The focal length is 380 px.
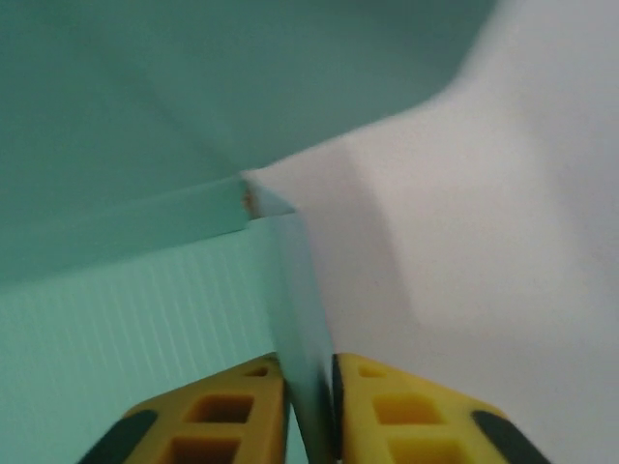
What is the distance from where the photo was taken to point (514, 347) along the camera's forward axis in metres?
0.12

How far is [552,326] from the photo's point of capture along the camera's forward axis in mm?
114

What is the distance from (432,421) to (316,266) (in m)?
0.06

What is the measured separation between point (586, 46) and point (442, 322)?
0.299 ft

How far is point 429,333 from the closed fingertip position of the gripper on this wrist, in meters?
0.04

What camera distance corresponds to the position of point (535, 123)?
4.35 inches

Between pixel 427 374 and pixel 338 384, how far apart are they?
5.1 centimetres

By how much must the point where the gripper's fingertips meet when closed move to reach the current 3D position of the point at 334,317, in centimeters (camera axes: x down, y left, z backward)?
(-0.9, -0.6, -2.2)

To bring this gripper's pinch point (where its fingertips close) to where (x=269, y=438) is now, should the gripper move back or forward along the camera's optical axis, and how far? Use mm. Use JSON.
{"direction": "back", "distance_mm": 35}

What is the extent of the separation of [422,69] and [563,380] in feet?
0.34

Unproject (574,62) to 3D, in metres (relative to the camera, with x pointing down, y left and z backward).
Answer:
(-0.049, -0.077, -0.109)

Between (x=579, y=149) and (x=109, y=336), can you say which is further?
(x=109, y=336)

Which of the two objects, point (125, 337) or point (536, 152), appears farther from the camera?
point (125, 337)

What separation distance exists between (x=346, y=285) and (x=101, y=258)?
8.6 cm

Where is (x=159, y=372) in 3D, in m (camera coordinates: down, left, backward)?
(0.049, 0.053, -0.130)

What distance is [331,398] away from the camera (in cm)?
8.2

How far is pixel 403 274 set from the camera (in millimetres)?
114

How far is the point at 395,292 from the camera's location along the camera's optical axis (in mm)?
115

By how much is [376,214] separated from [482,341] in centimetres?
5.1

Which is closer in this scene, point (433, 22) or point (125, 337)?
point (433, 22)

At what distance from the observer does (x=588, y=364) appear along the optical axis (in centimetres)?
11.5

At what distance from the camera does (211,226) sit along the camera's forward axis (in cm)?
12.5

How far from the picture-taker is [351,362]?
8.4 centimetres

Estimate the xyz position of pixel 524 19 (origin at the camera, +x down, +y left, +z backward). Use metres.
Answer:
(-0.062, -0.062, -0.109)

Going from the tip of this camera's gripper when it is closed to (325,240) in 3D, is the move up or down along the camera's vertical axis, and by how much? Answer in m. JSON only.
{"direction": "up", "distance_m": 0.033}
